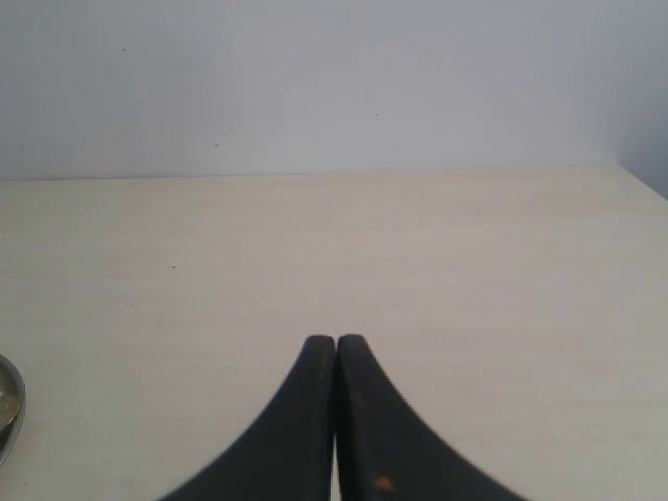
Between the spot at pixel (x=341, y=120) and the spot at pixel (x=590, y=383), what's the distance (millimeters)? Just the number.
405
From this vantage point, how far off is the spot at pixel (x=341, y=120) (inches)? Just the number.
25.2
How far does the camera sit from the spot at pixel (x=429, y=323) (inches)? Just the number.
16.6
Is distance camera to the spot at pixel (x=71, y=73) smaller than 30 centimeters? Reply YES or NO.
NO
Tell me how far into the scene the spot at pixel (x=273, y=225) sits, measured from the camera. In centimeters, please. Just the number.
56.3
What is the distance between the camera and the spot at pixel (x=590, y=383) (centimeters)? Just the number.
36.4
